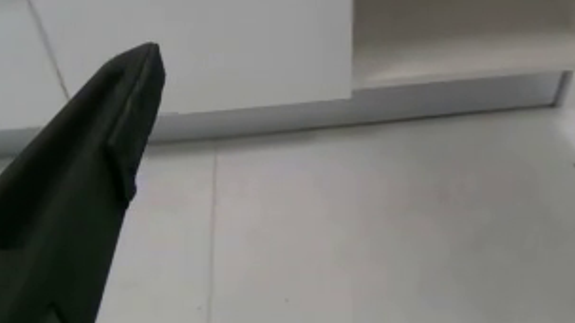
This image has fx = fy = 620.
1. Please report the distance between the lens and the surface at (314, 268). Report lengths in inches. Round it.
33 in
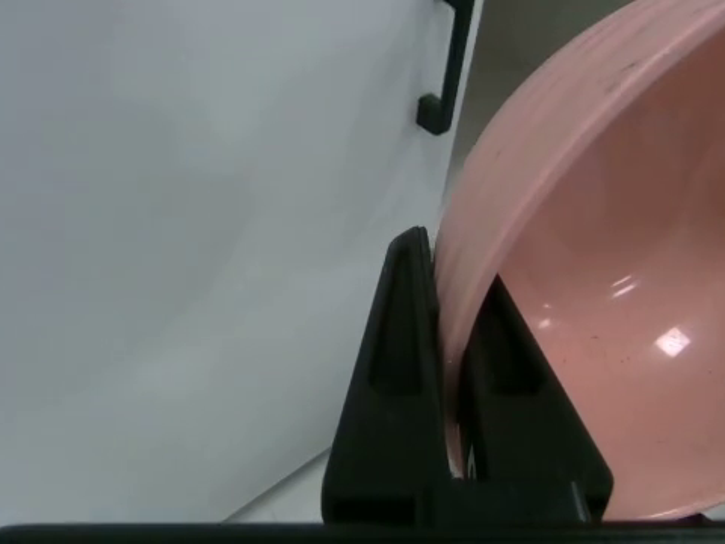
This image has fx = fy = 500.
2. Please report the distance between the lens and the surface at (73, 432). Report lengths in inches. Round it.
12 in
